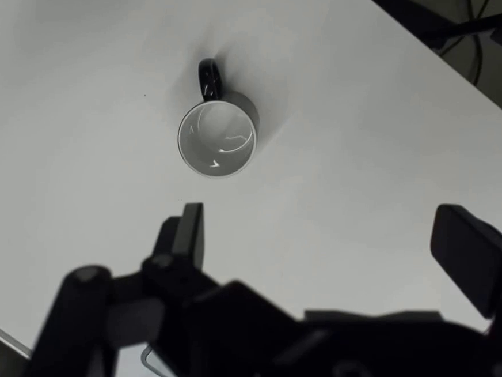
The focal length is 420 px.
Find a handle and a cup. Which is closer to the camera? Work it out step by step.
Handle: at (208, 75), depth ≈ 43.4 cm
Cup: at (216, 134), depth ≈ 50.7 cm
Compare the depths: 43.4 < 50.7
Closer: handle
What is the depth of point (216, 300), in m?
0.093
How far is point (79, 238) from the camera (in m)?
0.593
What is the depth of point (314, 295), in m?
0.582
